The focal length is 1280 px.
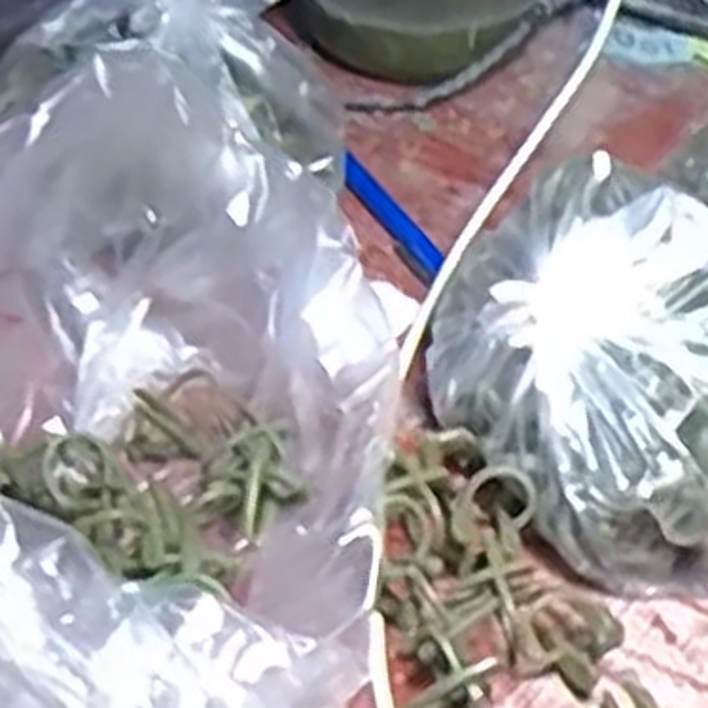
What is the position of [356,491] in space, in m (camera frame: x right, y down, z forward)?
(0.001, 0.038, 0.363)

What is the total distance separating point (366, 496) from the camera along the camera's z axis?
1.183 feet

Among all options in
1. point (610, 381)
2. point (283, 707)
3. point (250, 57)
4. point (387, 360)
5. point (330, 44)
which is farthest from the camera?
point (330, 44)

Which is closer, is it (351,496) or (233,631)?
(233,631)

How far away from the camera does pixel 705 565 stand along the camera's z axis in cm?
36.7

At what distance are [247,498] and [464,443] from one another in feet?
0.219

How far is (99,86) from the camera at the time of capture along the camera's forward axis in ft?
1.133

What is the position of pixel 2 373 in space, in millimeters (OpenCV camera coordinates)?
(-101, 6, 374)

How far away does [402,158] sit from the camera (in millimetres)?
516

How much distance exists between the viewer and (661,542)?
361 millimetres

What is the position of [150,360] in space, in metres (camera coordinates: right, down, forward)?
(-0.066, 0.002, 0.423)

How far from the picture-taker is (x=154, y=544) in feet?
1.161

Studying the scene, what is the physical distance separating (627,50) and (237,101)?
0.201 meters

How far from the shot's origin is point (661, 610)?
0.367 meters

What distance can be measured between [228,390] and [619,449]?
129 mm

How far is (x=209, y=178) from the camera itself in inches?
15.20

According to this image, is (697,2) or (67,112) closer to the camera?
(67,112)

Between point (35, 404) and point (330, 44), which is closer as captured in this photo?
point (35, 404)

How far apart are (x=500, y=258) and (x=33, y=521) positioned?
0.532 feet

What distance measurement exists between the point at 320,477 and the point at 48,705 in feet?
0.399

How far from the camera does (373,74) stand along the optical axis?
531 millimetres

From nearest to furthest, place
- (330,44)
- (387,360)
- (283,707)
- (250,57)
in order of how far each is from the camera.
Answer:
(283,707)
(387,360)
(250,57)
(330,44)

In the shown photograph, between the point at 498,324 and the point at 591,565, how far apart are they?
7.4 cm
